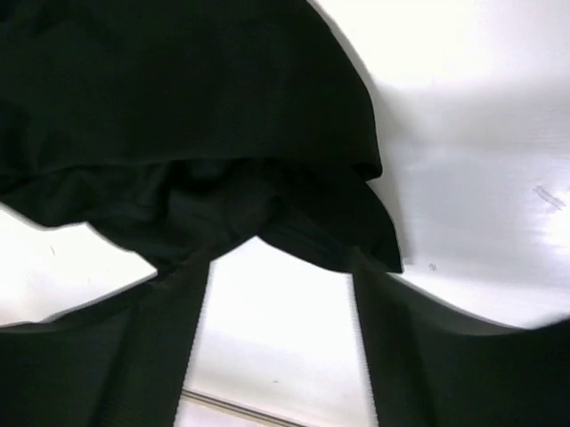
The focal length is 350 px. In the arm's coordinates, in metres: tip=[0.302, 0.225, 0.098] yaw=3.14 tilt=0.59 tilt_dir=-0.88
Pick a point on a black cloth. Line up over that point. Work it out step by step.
Black cloth: at (192, 128)
Going straight down, the gripper lands at: (319, 210)
Error right in the picture ≈ -0.070 m
Error up in the picture ≈ 0.041 m
Picture right, in the arm's axes = (cos(yaw), sin(yaw)) = (cos(3.14), sin(3.14)) = (-1.000, 0.002)
Picture up, in the arm's axes = (-sin(yaw), cos(yaw)) = (-0.002, -1.000)
Move = error right × picture right + error up × picture up = -0.070 × (-1.000, 0.002) + 0.041 × (-0.002, -1.000) = (0.070, -0.041) m
Target = tip + move = (0.302, 0.225) + (0.070, -0.041) = (0.372, 0.184) m
Length of the move = √(0.070² + (-0.041)²) = 0.081 m
Lined up before moving (within 0.02 m)? 0.081 ≥ 0.02, so no
